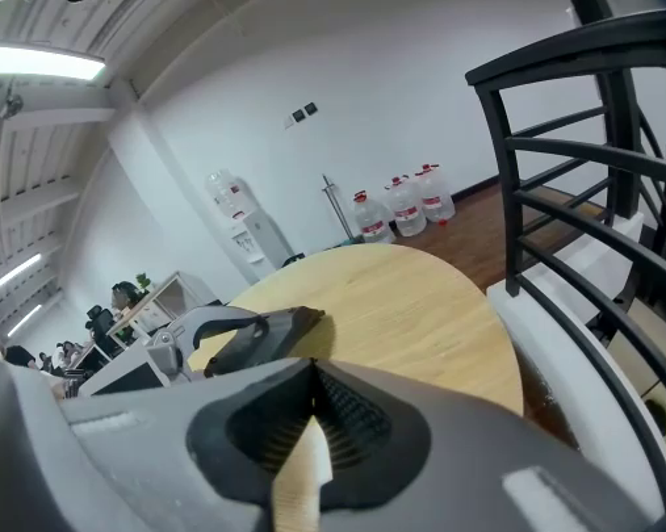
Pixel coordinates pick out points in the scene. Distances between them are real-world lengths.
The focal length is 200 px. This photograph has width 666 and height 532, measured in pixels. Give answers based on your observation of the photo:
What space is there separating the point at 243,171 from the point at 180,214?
0.730 m

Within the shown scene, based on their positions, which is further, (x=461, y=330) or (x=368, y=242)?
(x=368, y=242)

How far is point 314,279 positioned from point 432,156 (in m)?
1.733

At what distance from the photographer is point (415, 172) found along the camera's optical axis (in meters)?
1.517

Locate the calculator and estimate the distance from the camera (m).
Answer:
(268, 330), 0.221 m

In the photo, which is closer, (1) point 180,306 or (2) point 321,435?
(2) point 321,435

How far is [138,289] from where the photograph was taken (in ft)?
6.983

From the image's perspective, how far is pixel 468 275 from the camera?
1.100m

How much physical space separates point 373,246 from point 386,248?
0.121ft

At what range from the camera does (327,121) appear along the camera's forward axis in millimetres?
1400

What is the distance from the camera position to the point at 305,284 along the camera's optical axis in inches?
15.46

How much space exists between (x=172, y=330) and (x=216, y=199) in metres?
1.658

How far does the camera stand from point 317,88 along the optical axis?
1263 mm

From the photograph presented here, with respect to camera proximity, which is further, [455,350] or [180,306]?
[180,306]

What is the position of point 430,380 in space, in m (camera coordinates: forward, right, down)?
(0.148, 0.083, 0.095)

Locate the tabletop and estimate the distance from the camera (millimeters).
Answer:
[414,313], 215 millimeters

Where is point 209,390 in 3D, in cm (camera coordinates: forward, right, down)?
(6.3, -4.8, 5.0)

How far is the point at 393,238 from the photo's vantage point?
1.735 metres

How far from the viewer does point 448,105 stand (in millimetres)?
1290
